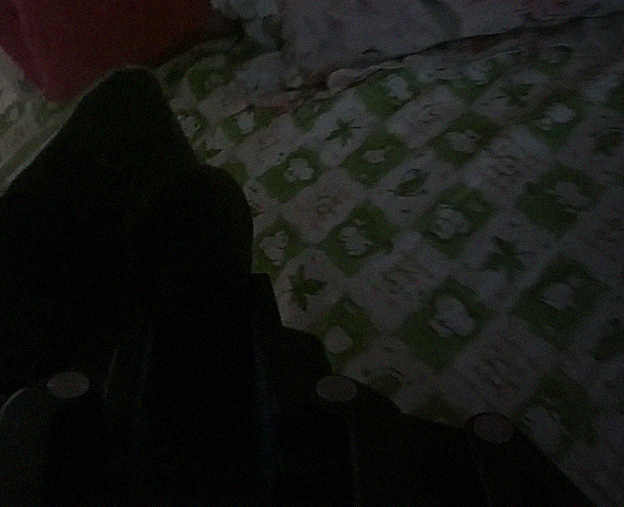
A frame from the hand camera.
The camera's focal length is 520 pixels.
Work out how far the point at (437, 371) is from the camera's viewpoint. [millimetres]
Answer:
~255 mm
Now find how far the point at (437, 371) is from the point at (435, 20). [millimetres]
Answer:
~231 mm
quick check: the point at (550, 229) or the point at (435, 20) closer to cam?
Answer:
the point at (550, 229)
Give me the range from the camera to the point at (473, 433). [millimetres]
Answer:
~84 mm
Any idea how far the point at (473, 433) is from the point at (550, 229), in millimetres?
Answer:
~217 mm
